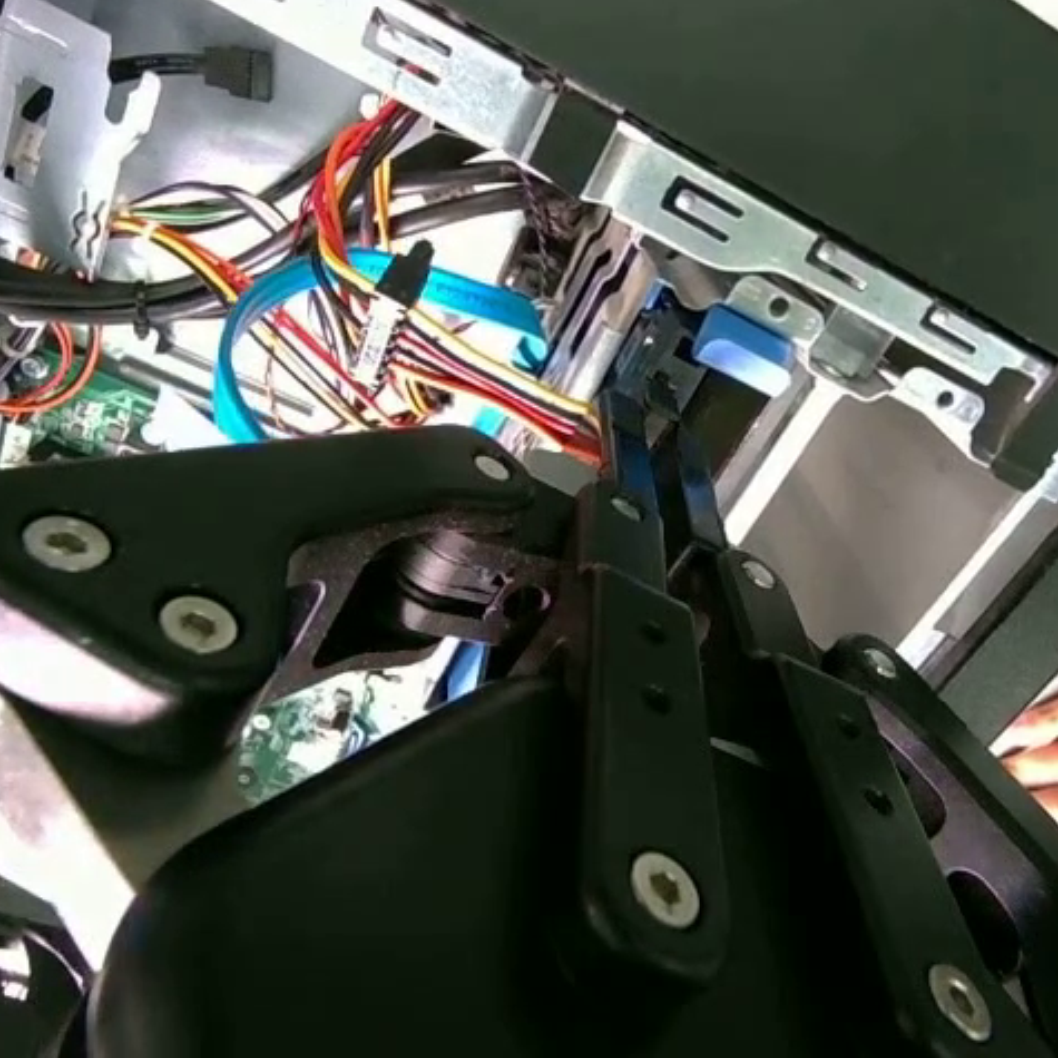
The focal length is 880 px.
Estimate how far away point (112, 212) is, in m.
0.231
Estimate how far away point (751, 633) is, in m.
0.112
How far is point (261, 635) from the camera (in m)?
0.073
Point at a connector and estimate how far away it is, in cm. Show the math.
Pixel: (241, 72)
Endpoints: (201, 68), (272, 77)
Size in pixels = √((272 − 201)² + (77 − 68)²) = 72 px
Physical size ≈ 2.0 cm
Distance from the camera = focal length × physical size ÷ size in pixels = 880 × 2.0 ÷ 72 = 24.4 cm
